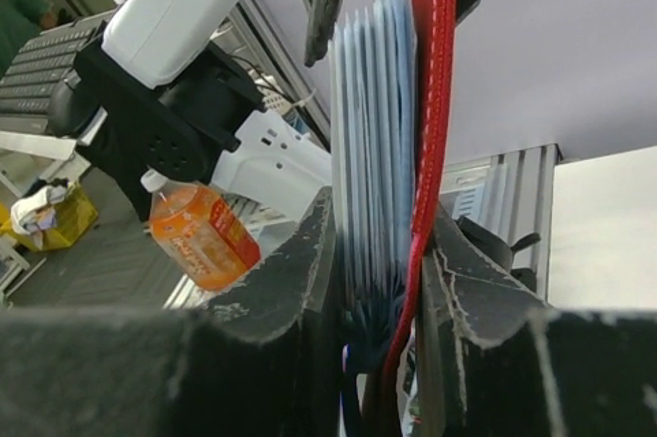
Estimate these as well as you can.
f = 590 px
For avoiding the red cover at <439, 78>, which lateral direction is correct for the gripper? left
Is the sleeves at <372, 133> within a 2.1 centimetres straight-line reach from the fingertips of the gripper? no
